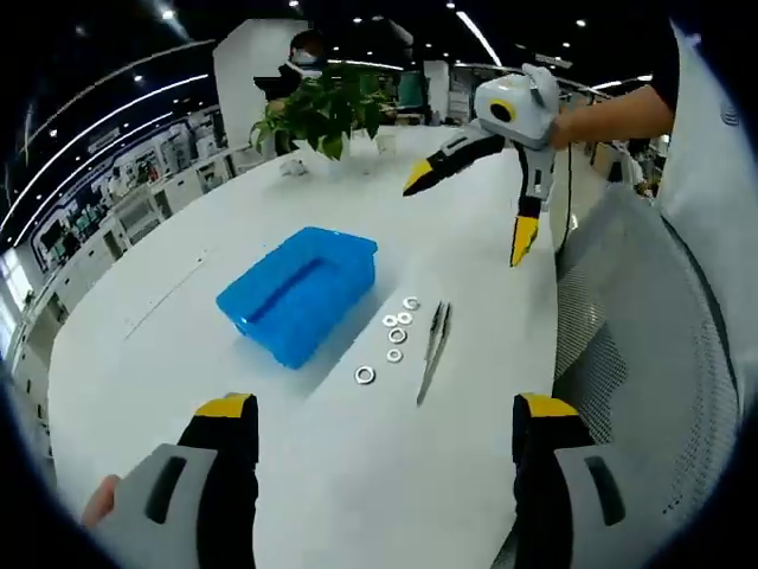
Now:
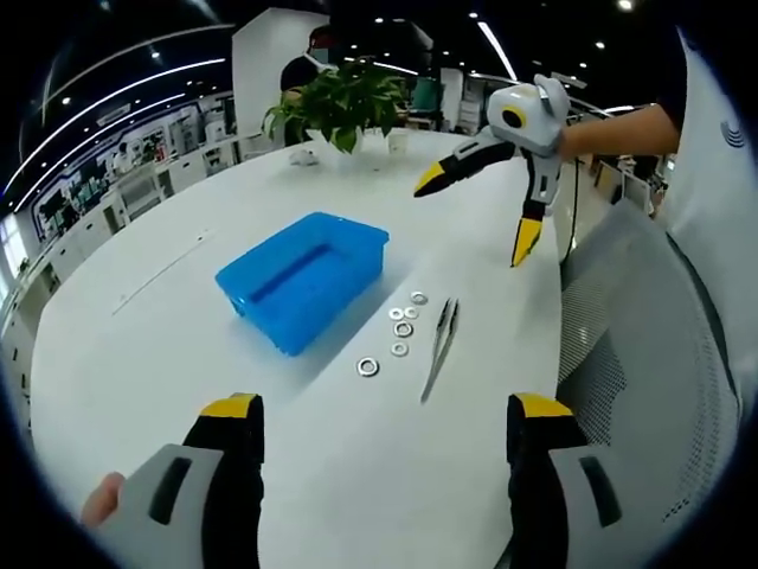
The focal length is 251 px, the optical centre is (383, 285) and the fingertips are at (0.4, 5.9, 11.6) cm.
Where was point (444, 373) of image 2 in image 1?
[439, 376]
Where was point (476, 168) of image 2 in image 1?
[466, 163]
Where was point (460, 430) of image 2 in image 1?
[455, 433]
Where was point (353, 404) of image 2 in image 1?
[352, 412]
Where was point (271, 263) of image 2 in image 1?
[268, 282]
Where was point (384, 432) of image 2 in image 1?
[381, 438]
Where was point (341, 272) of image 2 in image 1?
[334, 284]
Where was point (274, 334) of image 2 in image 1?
[275, 350]
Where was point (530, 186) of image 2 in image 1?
[524, 181]
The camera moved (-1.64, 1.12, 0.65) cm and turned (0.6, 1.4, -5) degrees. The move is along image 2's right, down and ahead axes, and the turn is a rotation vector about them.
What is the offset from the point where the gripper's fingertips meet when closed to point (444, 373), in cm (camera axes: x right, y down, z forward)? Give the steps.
Match in image 1: (439, 376)
Lens distortion: too large to triangulate
Estimated depth ≈ 20.8 cm
Right of the camera ≈ 5.5 cm
Down from the camera ≈ 7.9 cm
Offset = (right, down, depth) - fingertips = (5.5, 7.9, 20.8) - (0.4, 5.9, 11.6) = (5.1, 2.0, 9.2) cm
Would closing now pinch that exact spot? no
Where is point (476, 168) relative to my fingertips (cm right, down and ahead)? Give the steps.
Match in image 1: (466, 163)
Lens distortion: too large to triangulate
Estimated depth ≈ 26.0 cm
Right of the camera ≈ 11.1 cm
Down from the camera ≈ -13.8 cm
Offset = (right, down, depth) - fingertips = (11.1, -13.8, 26.0) - (0.4, 5.9, 11.6) = (10.7, -19.7, 14.4) cm
Would closing now pinch that exact spot? no
